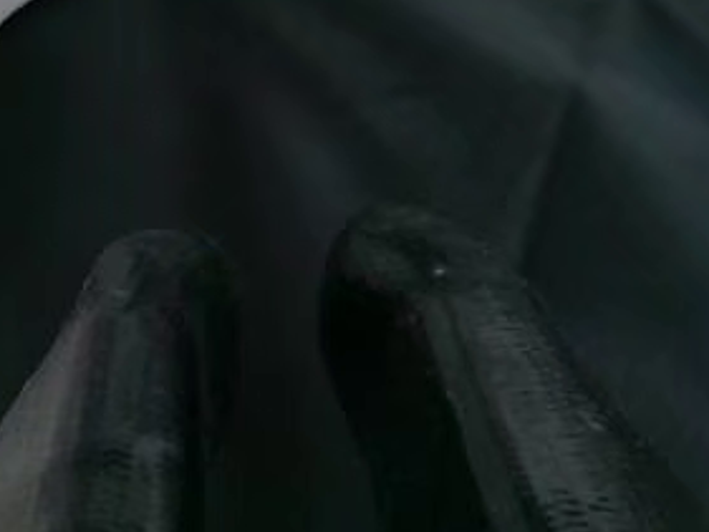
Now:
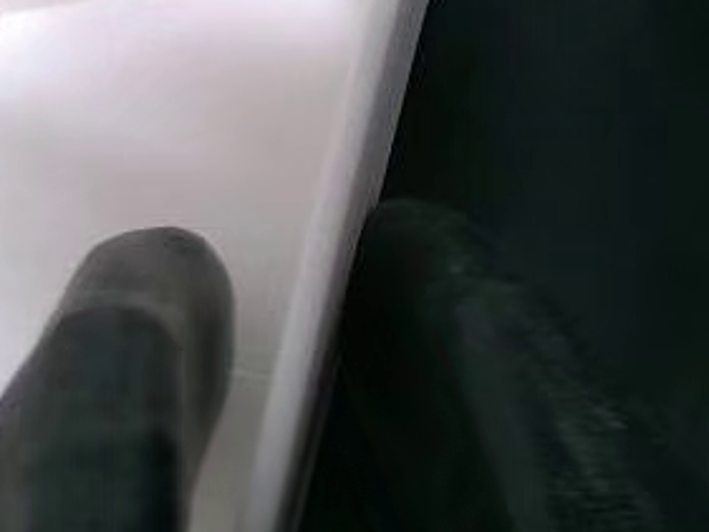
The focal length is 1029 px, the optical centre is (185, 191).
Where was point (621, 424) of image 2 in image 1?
on the gripper
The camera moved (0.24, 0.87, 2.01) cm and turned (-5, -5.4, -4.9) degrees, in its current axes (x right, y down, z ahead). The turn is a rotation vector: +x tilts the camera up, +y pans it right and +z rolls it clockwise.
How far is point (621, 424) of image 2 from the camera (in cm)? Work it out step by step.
Same point in image 1: it moves with the camera, so can't triangulate
Estimated depth ~ 6.3 cm
